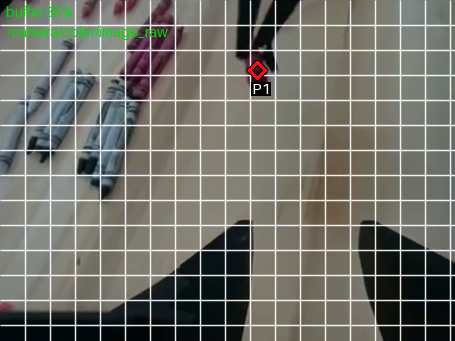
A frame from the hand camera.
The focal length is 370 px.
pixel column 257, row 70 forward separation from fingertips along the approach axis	6.1 cm
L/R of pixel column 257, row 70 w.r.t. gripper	left
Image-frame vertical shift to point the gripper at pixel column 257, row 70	up
